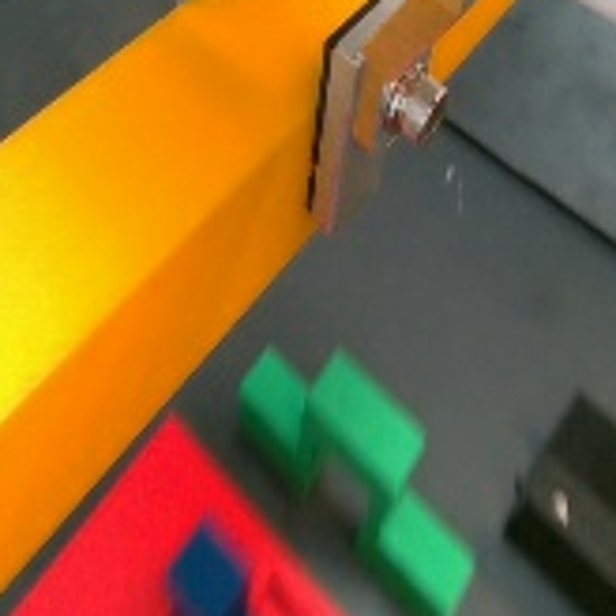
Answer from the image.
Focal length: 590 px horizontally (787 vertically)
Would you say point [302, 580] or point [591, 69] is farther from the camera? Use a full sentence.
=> Of the two, point [302, 580] and point [591, 69], the farther is point [591, 69].
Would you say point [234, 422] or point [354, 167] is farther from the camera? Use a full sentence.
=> Of the two, point [234, 422] and point [354, 167], the farther is point [234, 422].
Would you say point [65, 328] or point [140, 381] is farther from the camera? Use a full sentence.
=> Of the two, point [65, 328] and point [140, 381], the farther is point [140, 381].
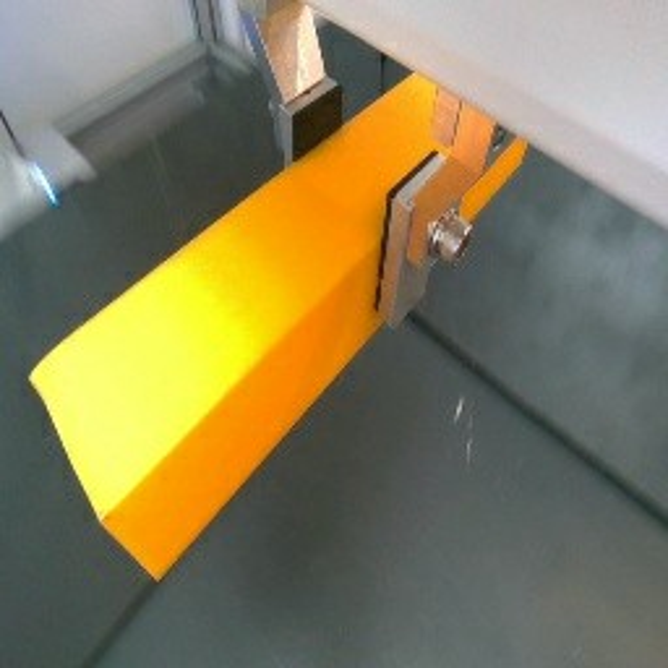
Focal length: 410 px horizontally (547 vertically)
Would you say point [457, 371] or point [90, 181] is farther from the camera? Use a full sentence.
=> Of the two, point [457, 371] and point [90, 181], the farther is point [457, 371].
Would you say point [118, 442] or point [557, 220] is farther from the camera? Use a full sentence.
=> Of the two, point [118, 442] and point [557, 220], the farther is point [557, 220].
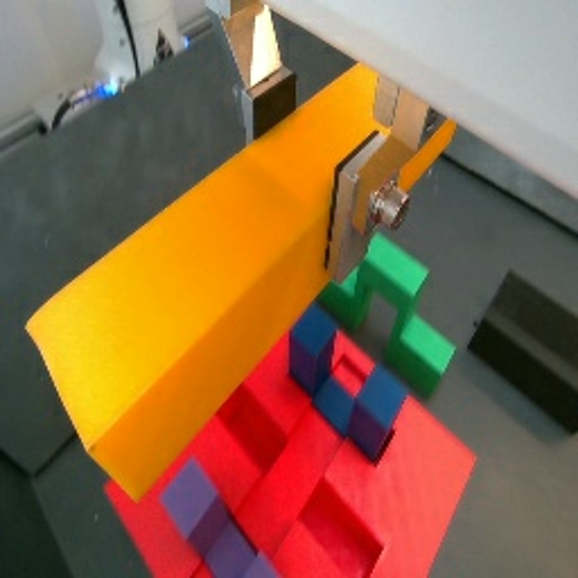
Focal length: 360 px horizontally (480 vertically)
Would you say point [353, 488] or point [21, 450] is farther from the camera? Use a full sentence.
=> Of the two, point [353, 488] and point [21, 450], the farther is point [21, 450].
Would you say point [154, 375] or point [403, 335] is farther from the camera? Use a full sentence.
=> Of the two, point [154, 375] and point [403, 335], the farther is point [403, 335].
